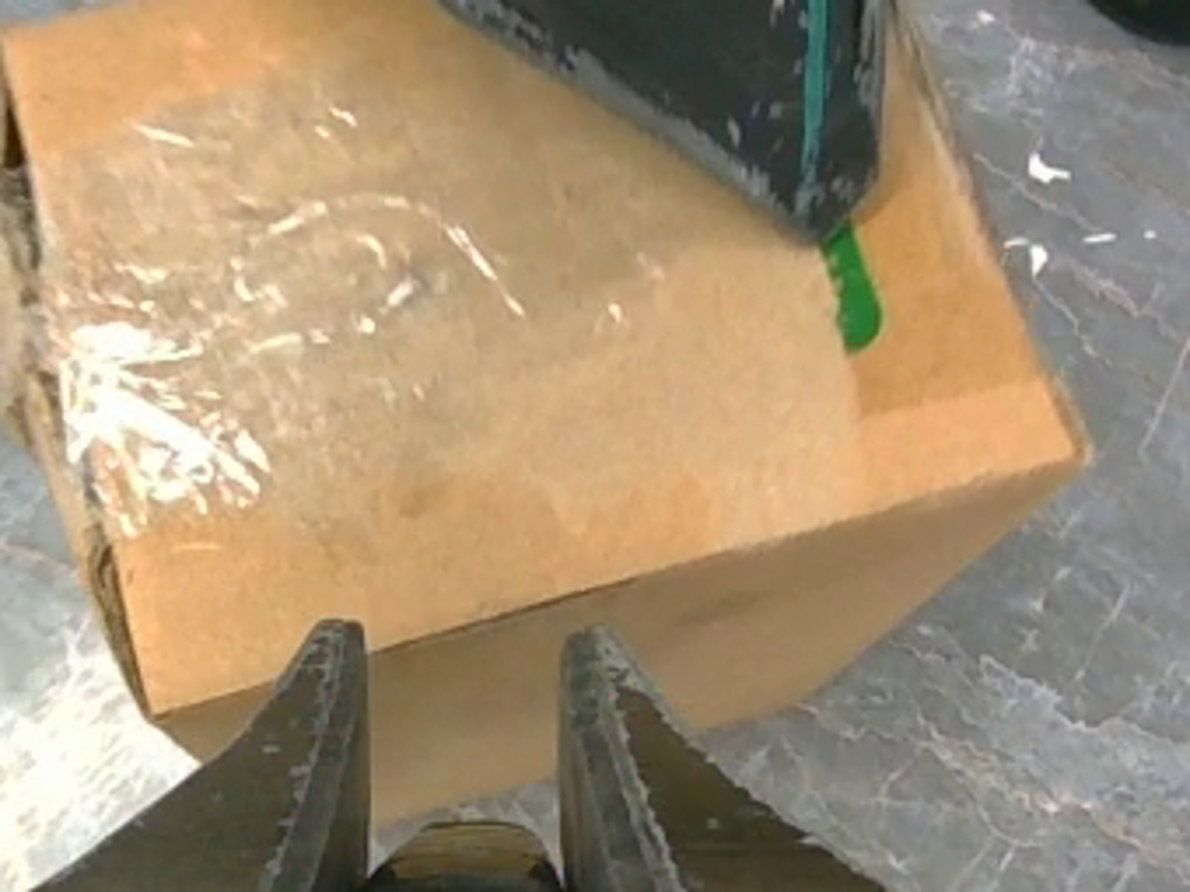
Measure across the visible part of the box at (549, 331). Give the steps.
True size ≈ 11.8 cm
Edge pixels: (42, 465), (979, 219)
Apparent size = √((979 - 42)² + (465 - 219)²) = 969 px
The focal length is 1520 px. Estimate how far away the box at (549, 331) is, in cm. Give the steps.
Depth = focal length · true size / apparent size = 1520 · 11.8 / 969 = 18.5 cm
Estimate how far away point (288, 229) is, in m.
0.181
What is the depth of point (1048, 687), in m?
0.351
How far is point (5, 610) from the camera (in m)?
0.355
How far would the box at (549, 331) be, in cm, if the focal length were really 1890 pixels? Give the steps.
Depth = focal length · true size / apparent size = 1890 · 11.8 / 969 = 23.0 cm
